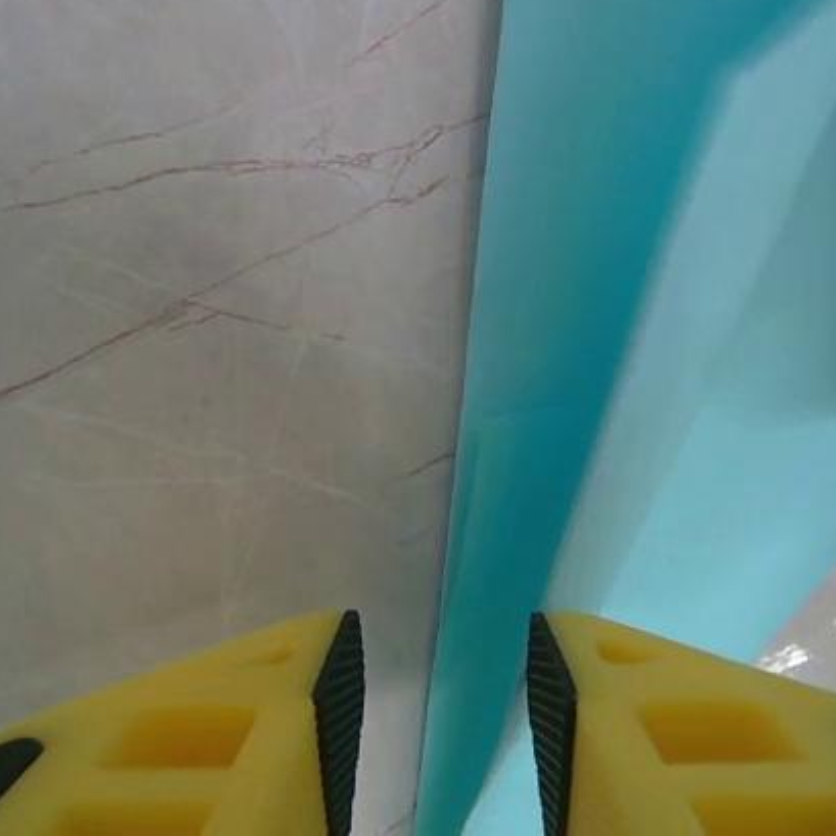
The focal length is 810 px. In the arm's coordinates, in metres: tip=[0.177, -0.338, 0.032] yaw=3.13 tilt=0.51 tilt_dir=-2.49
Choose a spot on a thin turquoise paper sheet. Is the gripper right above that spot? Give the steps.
Thin turquoise paper sheet: pixel (751, 213)
Spot straight below the gripper: (395, 594)
Offset right in the picture: about 0.054 m
Offset up in the picture: about 0.050 m
Picture right, in the arm's axes = (cos(yaw), sin(yaw)) = (cos(3.13), sin(3.13)) = (-1.000, 0.012)
Picture up, in the arm's axes = (-sin(yaw), cos(yaw)) = (-0.012, -1.000)
Move = offset right * picture right + offset up * picture up = 0.054 * (-1.000, 0.012) + 0.050 * (-0.012, -1.000) = (-0.055, -0.049) m
New position = tip + move = (0.177, -0.338) + (-0.055, -0.049) = (0.122, -0.387) m
Distance to move = sqrt((-0.055)^2 + (-0.049)^2) = 0.074 m
Lined up (within 0.02 m)? 0.074 >= 0.02, so no
